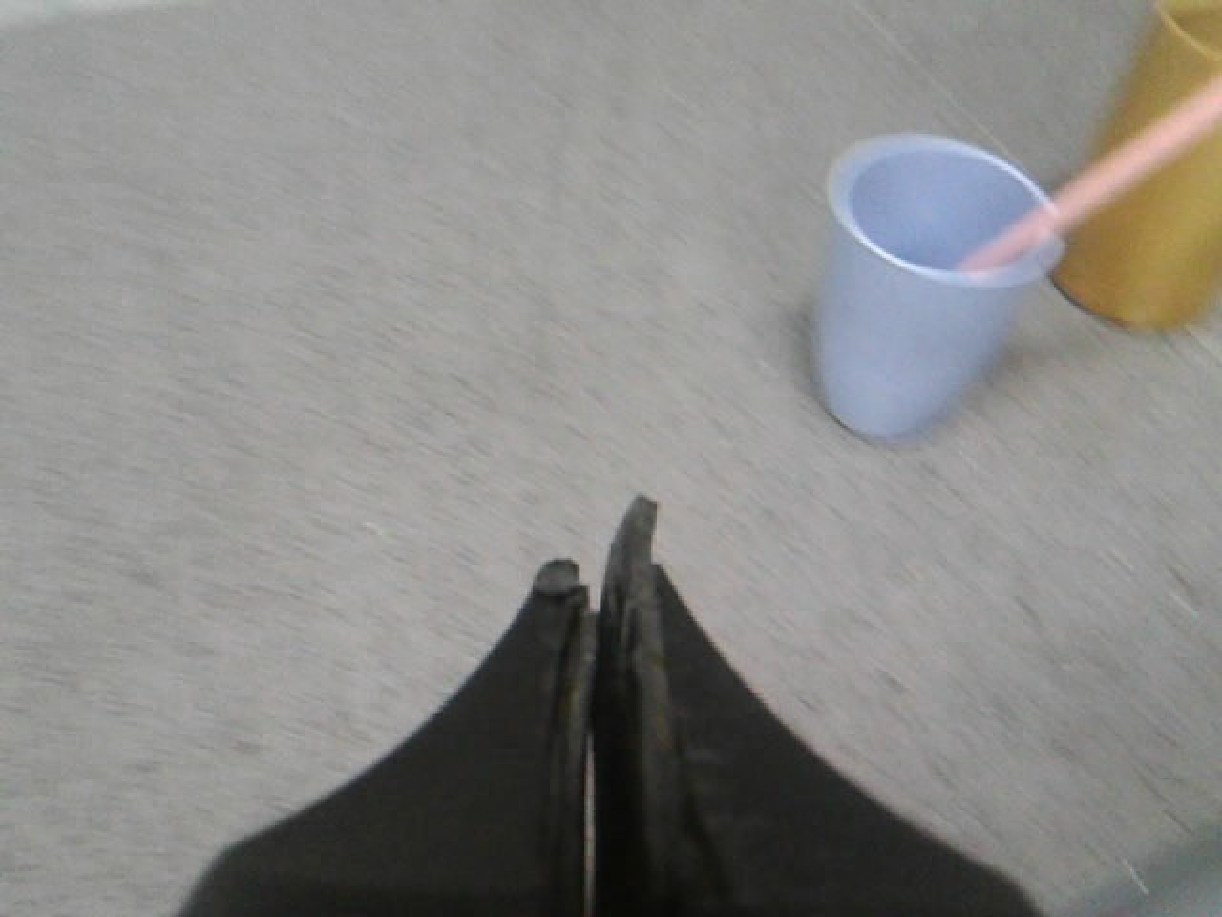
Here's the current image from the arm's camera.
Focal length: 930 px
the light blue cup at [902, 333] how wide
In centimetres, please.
Approximately 7.0 centimetres.
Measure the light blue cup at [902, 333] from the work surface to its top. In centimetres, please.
It's 10.8 centimetres tall.
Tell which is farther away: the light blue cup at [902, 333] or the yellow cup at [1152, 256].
The yellow cup is more distant.
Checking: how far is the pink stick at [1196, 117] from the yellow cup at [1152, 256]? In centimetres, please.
Around 13.8 centimetres, point to point.
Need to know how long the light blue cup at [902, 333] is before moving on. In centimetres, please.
Roughly 11.5 centimetres.
